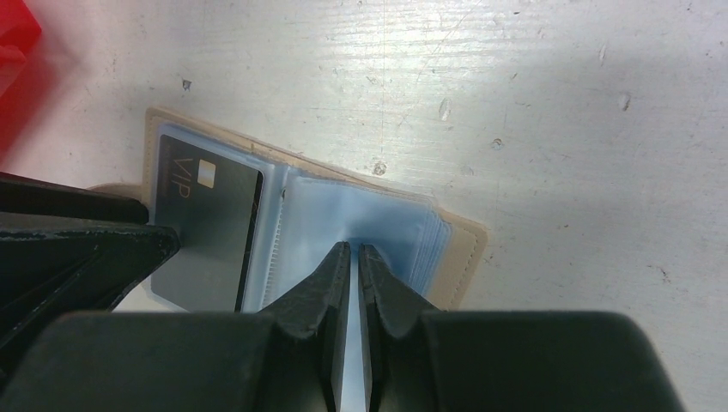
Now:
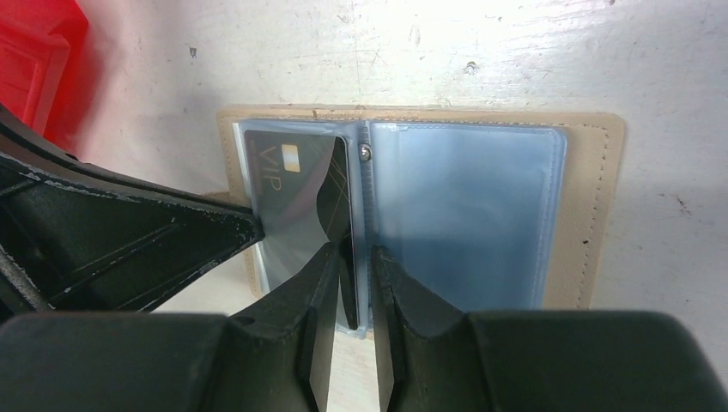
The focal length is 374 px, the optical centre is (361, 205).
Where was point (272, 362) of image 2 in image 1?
on the gripper
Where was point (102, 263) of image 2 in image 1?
moved
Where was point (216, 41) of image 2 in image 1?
[218, 78]
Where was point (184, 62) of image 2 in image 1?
[172, 93]
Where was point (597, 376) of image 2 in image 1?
on the gripper
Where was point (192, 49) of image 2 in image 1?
[186, 81]
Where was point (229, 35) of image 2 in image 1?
[236, 75]
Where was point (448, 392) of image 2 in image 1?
on the gripper
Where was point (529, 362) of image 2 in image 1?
on the gripper
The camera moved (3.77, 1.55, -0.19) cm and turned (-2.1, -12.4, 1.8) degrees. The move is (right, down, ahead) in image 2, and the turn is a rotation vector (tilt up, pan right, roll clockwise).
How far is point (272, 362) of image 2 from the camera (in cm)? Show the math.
In image 1: it moves with the camera, so can't triangulate
Depth by eye ~ 4.8 cm
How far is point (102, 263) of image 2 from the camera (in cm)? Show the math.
In image 1: it moved, so can't triangulate
Depth by eye ~ 14.4 cm
